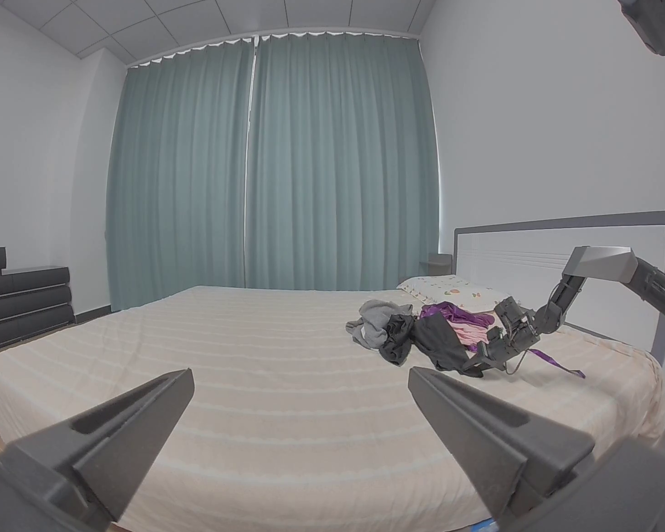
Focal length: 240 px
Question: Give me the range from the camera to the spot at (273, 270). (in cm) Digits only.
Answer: 196.1

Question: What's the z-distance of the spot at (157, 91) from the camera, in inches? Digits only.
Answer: 66.8

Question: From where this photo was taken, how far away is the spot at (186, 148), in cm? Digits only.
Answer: 179.1

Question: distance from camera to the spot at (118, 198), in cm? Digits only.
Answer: 177.1

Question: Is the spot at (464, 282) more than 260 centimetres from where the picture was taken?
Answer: no

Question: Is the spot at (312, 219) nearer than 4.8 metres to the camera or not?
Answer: yes

